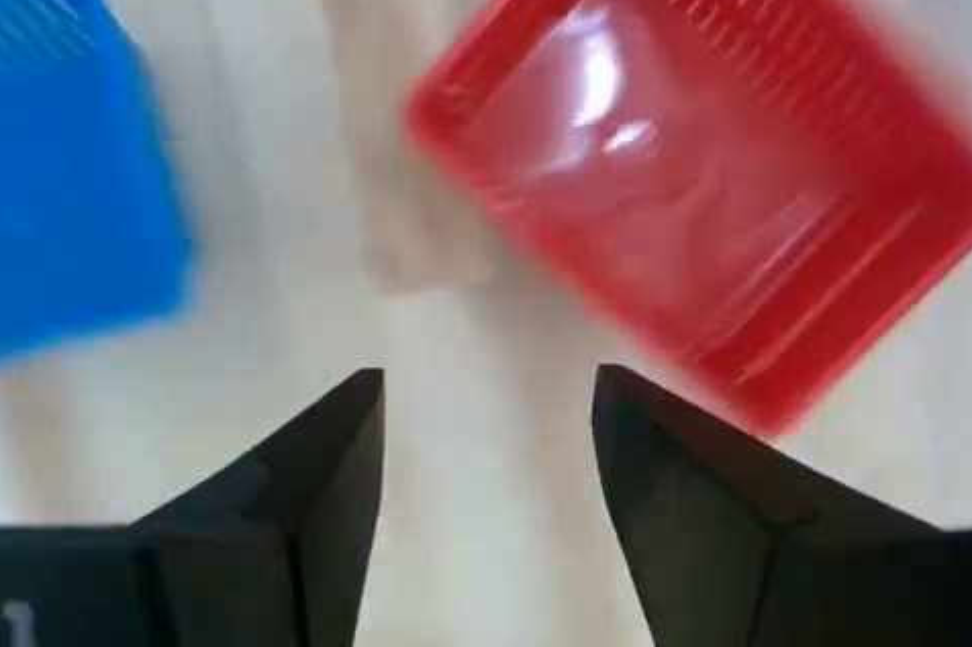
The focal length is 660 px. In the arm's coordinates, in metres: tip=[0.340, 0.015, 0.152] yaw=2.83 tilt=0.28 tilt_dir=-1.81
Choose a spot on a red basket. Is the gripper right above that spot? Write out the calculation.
Red basket: pixel (687, 125)
Going straight down, the gripper lands at: (460, 295)
Gap right in the image ≈ 0.089 m
Gap up in the image ≈ 0.067 m
Image right, in the arm's axes = (cos(yaw), sin(yaw)) = (cos(2.83), sin(2.83)) = (-0.952, 0.307)
Image up, in the arm's axes = (-sin(yaw), cos(yaw)) = (-0.307, -0.952)
Move = gap right × image right + gap up × image up = 0.089 × (-0.952, 0.307) + 0.067 × (-0.307, -0.952) = (-0.105, -0.036) m
Goal = tip + move = (0.340, 0.015) + (-0.105, -0.036) = (0.235, -0.021) m
Length of the move = √((-0.105)² + (-0.036)²) = 0.111 m
Lined up (within 0.02 m)? 0.111 ≥ 0.02, so no
